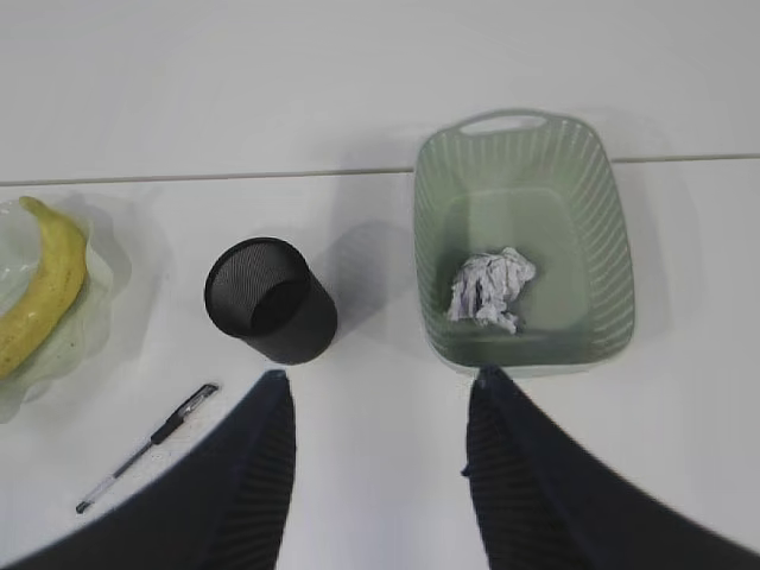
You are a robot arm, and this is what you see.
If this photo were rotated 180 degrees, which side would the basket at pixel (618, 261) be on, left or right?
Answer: left
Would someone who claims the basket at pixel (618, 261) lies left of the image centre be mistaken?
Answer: yes
